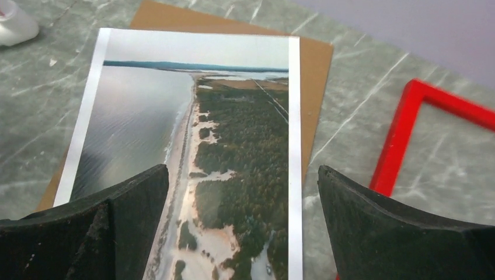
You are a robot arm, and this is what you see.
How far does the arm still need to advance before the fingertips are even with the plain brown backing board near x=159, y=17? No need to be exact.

12 in from the fingertips.

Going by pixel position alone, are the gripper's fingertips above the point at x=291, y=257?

Yes.

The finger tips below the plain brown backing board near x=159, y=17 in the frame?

Yes.

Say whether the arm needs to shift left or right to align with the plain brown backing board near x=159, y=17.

Confirmed: left.

